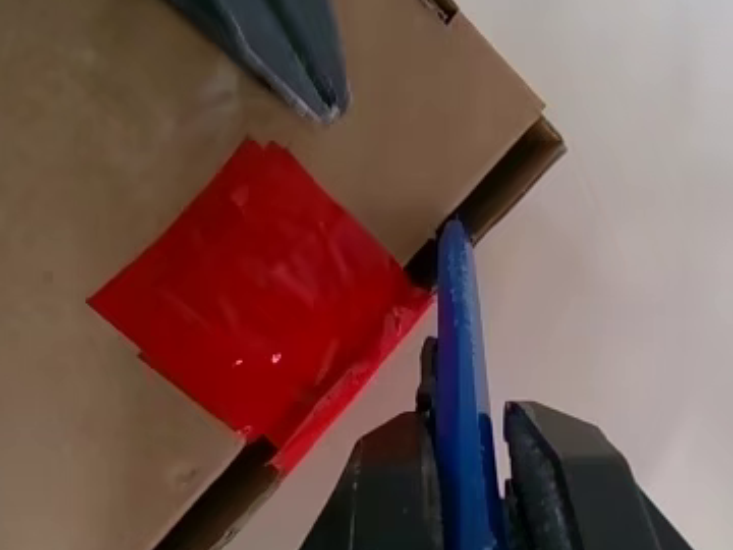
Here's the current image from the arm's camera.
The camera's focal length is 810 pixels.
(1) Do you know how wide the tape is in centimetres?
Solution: 3.8
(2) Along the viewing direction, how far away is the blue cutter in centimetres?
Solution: 8.6
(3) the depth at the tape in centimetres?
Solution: 12.4
